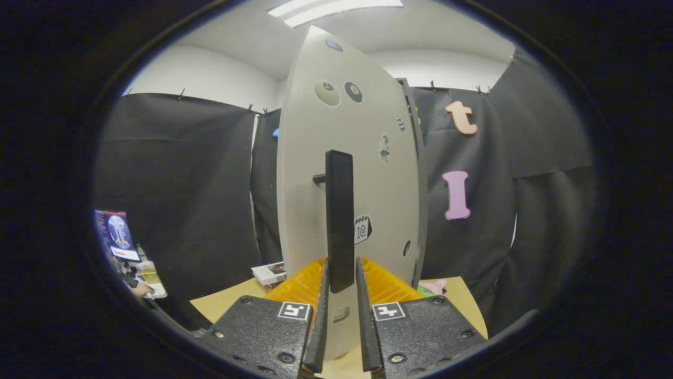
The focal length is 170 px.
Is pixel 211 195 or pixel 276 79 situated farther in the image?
pixel 276 79

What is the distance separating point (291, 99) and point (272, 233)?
3.886ft

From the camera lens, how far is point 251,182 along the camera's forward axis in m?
1.183

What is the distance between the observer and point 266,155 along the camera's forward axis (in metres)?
1.171

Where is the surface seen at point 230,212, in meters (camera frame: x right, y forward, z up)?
(-0.790, 1.010, -0.176)

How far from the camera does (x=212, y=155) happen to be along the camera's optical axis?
903mm

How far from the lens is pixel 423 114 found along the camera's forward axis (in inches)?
33.99

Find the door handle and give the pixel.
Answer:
(339,221)

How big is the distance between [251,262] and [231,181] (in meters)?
0.727

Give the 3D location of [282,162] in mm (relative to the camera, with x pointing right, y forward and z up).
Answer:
(-58, 155, 32)

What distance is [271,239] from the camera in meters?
1.148

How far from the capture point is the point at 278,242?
112.2 centimetres

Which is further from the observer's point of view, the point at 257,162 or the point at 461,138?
the point at 257,162

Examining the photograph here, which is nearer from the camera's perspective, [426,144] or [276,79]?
[426,144]

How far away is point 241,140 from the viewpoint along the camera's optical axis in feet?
3.606

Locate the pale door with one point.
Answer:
(316, 210)

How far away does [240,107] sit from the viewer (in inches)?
41.27

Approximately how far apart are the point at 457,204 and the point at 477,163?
1.025 feet

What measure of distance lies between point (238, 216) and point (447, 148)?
1479mm
